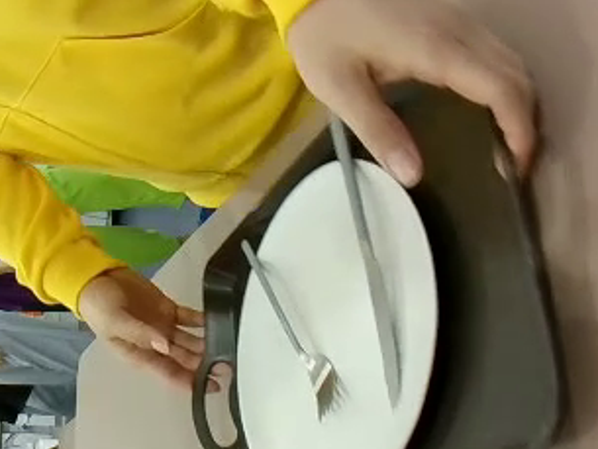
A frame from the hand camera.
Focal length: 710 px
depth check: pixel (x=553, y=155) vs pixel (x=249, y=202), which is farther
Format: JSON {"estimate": "pixel (x=249, y=202)"}
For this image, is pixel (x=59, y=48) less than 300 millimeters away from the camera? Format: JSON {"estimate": false}
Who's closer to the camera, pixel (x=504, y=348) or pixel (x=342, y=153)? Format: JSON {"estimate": "pixel (x=504, y=348)"}
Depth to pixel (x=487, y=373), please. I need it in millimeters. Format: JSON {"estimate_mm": 380}
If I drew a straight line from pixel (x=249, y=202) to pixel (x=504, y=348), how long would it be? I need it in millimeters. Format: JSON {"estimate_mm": 388}
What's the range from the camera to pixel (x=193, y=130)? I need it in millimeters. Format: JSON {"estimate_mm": 691}
